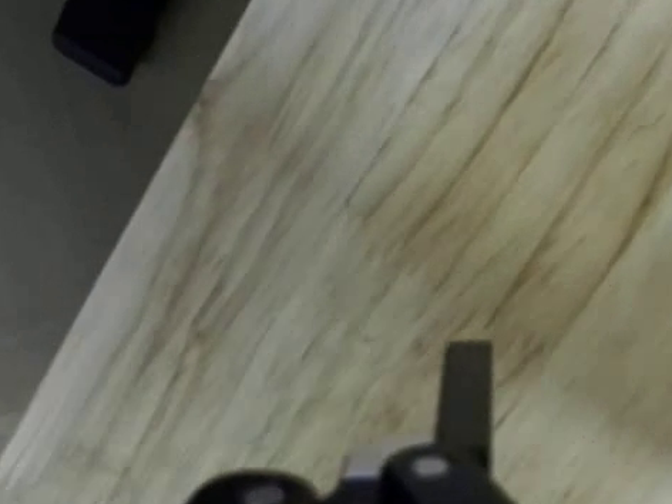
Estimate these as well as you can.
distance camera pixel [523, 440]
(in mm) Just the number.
214
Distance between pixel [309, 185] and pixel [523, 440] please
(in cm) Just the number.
6.8
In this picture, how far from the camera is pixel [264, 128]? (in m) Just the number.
0.214
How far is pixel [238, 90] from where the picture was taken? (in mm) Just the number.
214
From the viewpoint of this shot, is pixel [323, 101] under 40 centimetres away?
Yes
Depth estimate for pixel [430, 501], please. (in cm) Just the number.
11.5
